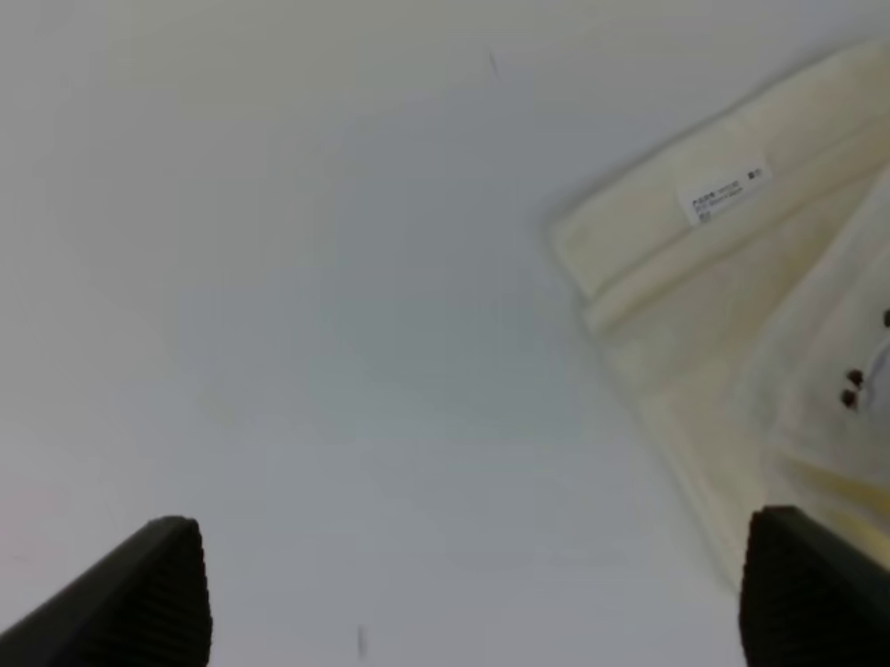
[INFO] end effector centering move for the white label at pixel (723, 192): 80 mm right, then 16 mm up
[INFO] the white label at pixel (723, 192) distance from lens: 261 mm
